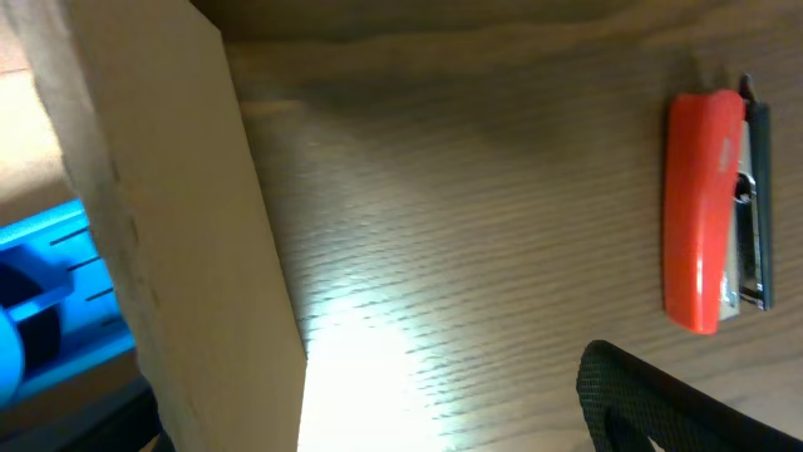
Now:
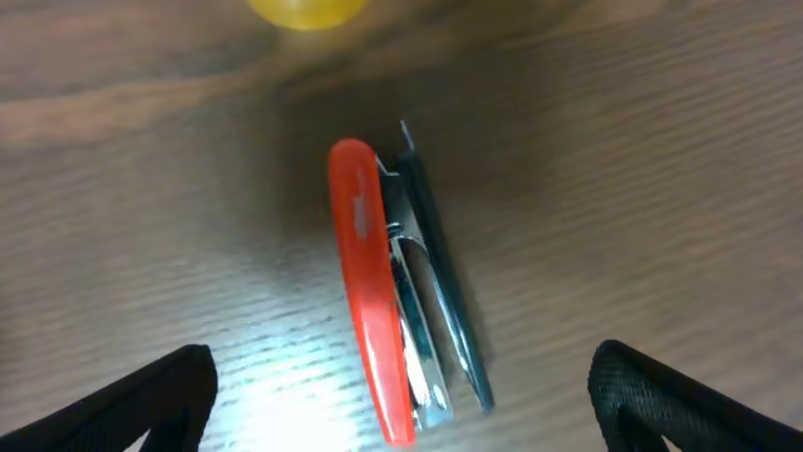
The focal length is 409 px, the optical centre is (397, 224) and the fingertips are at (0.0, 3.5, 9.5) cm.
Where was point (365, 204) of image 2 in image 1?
[731, 144]
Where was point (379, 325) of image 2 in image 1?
[715, 237]
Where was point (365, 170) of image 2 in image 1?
[737, 118]
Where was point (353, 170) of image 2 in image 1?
[727, 116]
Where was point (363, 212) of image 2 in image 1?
[728, 151]
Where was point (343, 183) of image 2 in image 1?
[717, 124]
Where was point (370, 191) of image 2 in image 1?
[737, 136]
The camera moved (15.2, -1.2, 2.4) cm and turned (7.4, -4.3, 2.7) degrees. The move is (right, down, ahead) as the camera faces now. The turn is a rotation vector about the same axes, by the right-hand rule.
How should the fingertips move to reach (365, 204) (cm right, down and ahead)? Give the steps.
In image 1: (731, 144)
Lens distortion: small
With the camera's turn undone = (731, 144) rotated by (-7.4, 4.3, -2.7) degrees = (775, 177)
Parallax in x = 775 − 365 = 410 px
Pixels from centre = 775 − 397 = 378 px
Depth = (focal length × move right − pixels from centre × move ahead) ÷ parallax = (409 × 15.2 − 378 × 2.4) ÷ 410 = (6216.8 − 907.2) ÷ 410 = 5309.6 ÷ 410 = 13.0 cm
Right of the camera = (x − centre x) × depth ÷ focal length = (365 − 397) × 13.0 ÷ 409 = -1.0 cm
Down from the camera = (y − centre y) × depth ÷ focal length = (204 − 224) × 13.0 ÷ 409 = -0.6 cm
Offset = (right, down, depth) − fingertips = (-1.0, -0.6, 13.0) − (0.0, 3.5, 9.5) = (-1.0, -4.1, 3.5) cm
Between the fingers? no
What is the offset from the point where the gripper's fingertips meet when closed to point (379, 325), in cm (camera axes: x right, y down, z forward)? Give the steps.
In image 1: (715, 237)
Lens distortion: small
With the camera's turn undone = (715, 237) rotated by (-7.4, 4.3, -2.7) degrees = (773, 276)
Parallax in x = 773 − 379 = 394 px
Pixels from centre = 773 − 397 = 376 px
Depth = (focal length × move right − pixels from centre × move ahead) ÷ parallax = (409 × 15.2 − 376 × 2.4) ÷ 394 = (6216.8 − 902.4) ÷ 394 = 5314.4 ÷ 394 = 13.5 cm
Right of the camera = (x − centre x) × depth ÷ focal length = (379 − 397) × 13.5 ÷ 409 = -0.6 cm
Down from the camera = (y − centre y) × depth ÷ focal length = (325 − 224) × 13.5 ÷ 409 = 3.3 cm
Offset = (right, down, depth) − fingertips = (-0.6, 3.3, 13.5) − (0.0, 3.5, 9.5) = (-0.6, -0.2, 4.0) cm
Between the fingers? no
